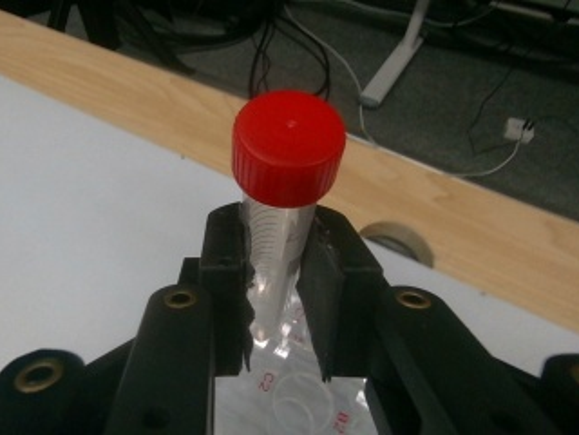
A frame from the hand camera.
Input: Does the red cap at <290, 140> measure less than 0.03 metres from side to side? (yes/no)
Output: yes
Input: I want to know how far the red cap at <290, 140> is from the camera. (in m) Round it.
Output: 0.06
